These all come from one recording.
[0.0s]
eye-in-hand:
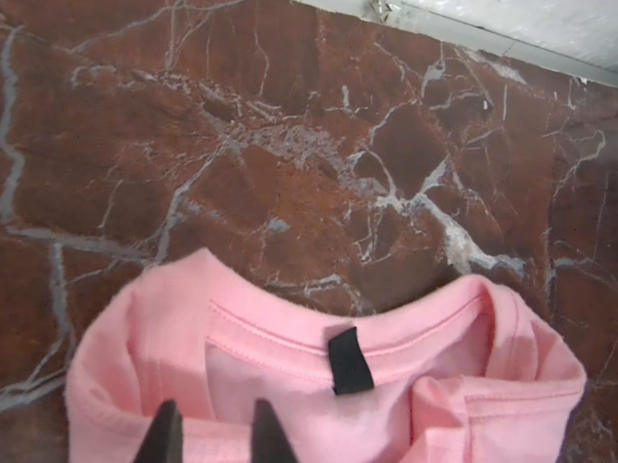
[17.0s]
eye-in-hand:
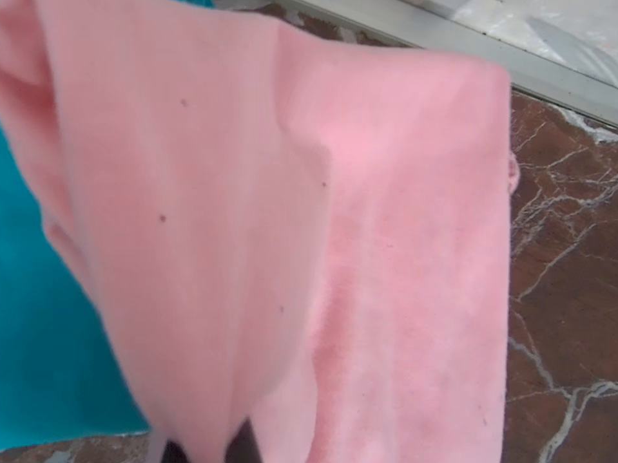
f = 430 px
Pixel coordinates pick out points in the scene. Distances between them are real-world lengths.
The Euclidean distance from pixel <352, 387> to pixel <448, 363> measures 44 millimeters.
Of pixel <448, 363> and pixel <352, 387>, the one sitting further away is pixel <448, 363>.
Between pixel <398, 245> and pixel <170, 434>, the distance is 111 millimeters.
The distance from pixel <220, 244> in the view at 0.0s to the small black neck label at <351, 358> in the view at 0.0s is 62 millimeters.
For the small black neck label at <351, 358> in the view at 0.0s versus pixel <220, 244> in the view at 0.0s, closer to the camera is pixel <220, 244> in the view at 0.0s.
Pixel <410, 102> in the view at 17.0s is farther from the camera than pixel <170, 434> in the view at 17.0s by 83 millimeters.
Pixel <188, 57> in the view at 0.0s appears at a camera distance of 142 millimeters.
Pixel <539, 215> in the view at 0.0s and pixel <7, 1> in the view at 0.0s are 280 millimeters apart.
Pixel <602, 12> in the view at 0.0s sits 317 millimeters from the camera.
